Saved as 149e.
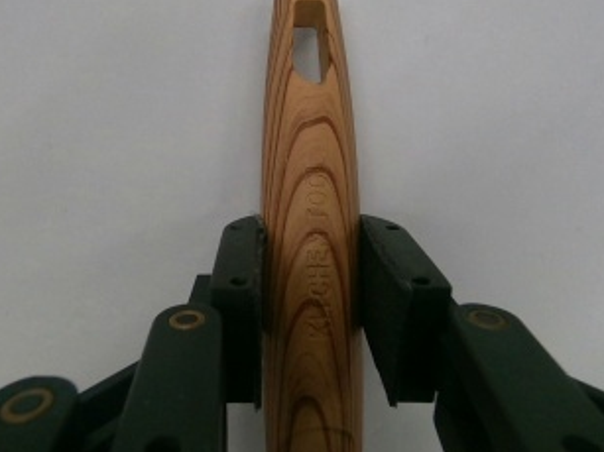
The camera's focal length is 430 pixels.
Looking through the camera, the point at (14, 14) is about 4 inches away.
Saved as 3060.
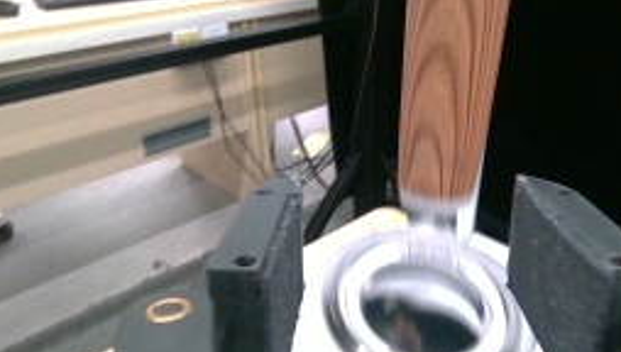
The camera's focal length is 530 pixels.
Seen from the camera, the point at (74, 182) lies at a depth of 55 inches.
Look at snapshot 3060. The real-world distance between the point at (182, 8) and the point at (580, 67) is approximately 39 inches.
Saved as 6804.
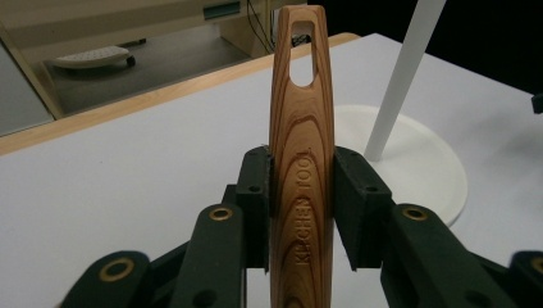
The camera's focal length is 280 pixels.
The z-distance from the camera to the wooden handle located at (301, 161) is 4 inches.
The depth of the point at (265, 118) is 15 inches.
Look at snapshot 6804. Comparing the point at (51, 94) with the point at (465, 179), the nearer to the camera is the point at (465, 179).
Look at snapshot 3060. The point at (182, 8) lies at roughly 57 inches from the camera.
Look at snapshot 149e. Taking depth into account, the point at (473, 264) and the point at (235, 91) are 3 inches apart.
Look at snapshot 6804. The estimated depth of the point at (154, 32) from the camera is 50 inches.
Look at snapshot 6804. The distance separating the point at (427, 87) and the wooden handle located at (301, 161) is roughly 18 inches.
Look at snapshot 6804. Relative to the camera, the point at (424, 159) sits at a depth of 13 inches.
